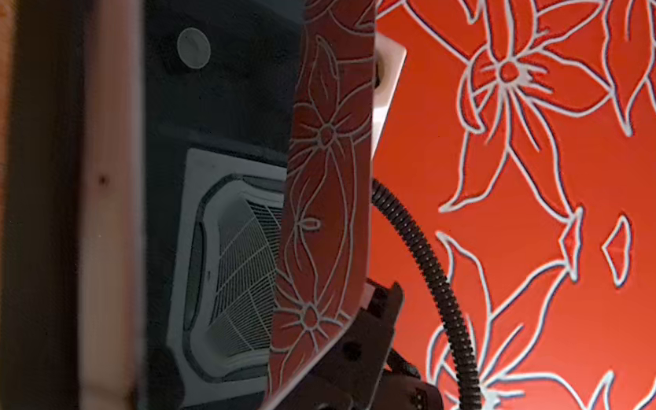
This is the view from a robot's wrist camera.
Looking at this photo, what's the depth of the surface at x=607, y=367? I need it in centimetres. 67.8 cm
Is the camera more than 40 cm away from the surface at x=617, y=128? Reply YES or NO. YES
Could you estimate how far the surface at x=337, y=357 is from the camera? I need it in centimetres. 15.8 cm
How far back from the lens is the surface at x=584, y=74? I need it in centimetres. 69.4 cm
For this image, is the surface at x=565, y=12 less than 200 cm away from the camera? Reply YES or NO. YES
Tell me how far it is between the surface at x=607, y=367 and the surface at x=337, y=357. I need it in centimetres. 65.0 cm
